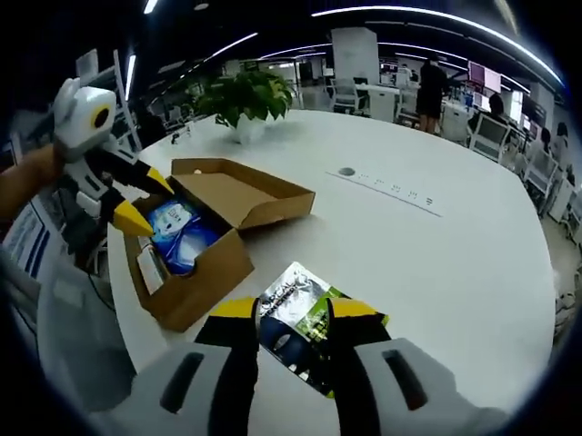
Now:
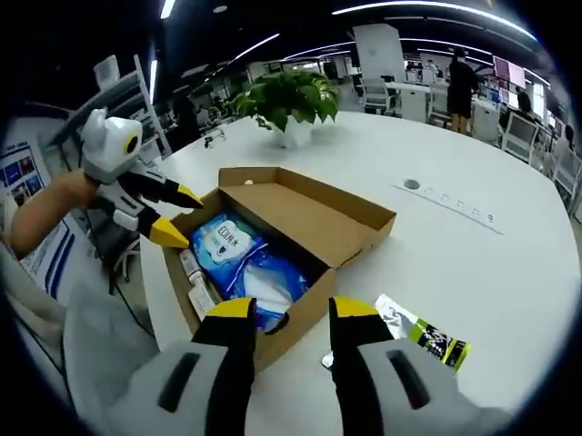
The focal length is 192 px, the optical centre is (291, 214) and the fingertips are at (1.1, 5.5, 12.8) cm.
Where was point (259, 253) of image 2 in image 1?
[193, 225]
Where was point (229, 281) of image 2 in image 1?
[169, 248]
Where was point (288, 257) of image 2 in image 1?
[212, 226]
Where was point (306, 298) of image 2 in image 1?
[212, 250]
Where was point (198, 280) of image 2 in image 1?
[149, 251]
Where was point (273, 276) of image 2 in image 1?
[200, 241]
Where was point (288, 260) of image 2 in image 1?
[212, 228]
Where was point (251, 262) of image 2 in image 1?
[186, 233]
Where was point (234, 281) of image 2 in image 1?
[172, 248]
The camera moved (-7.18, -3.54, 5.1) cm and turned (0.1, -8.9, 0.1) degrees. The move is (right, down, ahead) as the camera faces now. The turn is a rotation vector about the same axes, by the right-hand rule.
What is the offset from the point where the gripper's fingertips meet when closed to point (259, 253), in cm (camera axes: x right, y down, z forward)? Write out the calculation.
Same point in image 1: (193, 225)
Lens distortion: too large to triangulate
Estimated depth ≈ 25.9 cm
Right of the camera = (x - centre x) * depth / focal length = (259 - 291) * 25.9 / 192 = -4.3 cm
Down from the camera = (y - centre y) * depth / focal length = (253 - 214) * 25.9 / 192 = 5.3 cm
Offset = (right, down, depth) - fingertips = (-4.3, 5.3, 25.9) - (1.1, 5.5, 12.8) = (-5.4, -0.2, 13.1) cm
Would the fingertips close on that exact spot? no
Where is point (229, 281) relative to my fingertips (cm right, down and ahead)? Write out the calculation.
Same point in image 1: (169, 248)
Lens distortion: large, but it mostly cancels out here
With the camera's turn undone = (169, 248) rotated by (-0.1, 8.9, -0.1) degrees = (207, 246)
Shift in y = 246 - 281 = -35 px
Pixels from centre = 246 - 214 = 32 px
Depth = (focal length * move down - pixels from centre * move ahead) / shift = (192 * (-3.54) - 32 * 5.1) / (-35) = (-679.68 - 163.2) / (-35) = -842.88 / (-35) = 24.1 cm
Right of the camera ≈ -8.5 cm
Down from the camera ≈ 9.1 cm
Offset = (right, down, depth) - fingertips = (-8.5, 9.1, 24.1) - (1.1, 5.5, 12.8) = (-9.6, 3.6, 11.3) cm
Would the fingertips close on that exact spot? no
